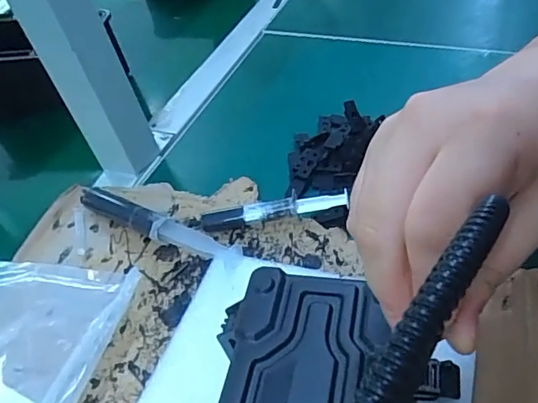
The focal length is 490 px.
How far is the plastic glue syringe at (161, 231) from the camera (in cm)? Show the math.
Opposite edges: (80, 194), (237, 261)
Actual size ≈ 14.2 cm
Size in pixels = sqrt((237 - 80)^2 + (261 - 194)^2) = 171 px
Depth = focal length * actual size / size in pixels = 490 * 14.2 / 171 = 40.7 cm
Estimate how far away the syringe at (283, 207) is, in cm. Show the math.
Opposite edges: (200, 223), (348, 197)
Actual size ≈ 12.7 cm
Size in pixels = sqrt((348 - 200)^2 + (223 - 197)^2) = 150 px
Depth = focal length * actual size / size in pixels = 490 * 12.7 / 150 = 41.5 cm
